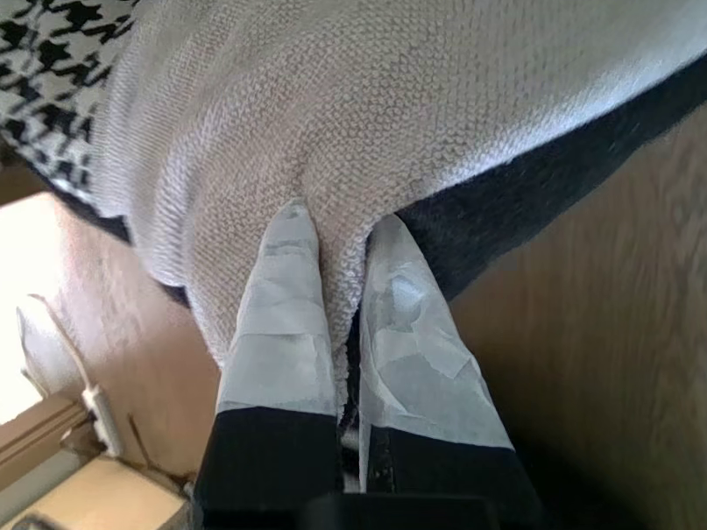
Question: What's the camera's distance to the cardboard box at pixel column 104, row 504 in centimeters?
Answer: It's about 138.1 centimeters away.

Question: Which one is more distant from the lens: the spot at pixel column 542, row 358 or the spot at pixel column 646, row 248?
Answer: The spot at pixel column 542, row 358 is the more distant one.

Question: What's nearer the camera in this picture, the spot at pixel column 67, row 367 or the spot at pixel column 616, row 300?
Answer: The nearer one is the spot at pixel column 616, row 300.

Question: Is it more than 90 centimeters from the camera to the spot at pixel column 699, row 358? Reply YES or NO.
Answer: NO

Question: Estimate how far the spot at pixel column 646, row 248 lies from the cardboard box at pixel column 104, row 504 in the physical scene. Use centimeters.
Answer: Roughly 137.6 centimeters in a straight line.

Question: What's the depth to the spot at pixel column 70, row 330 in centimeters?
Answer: About 141.6 centimeters from the camera.

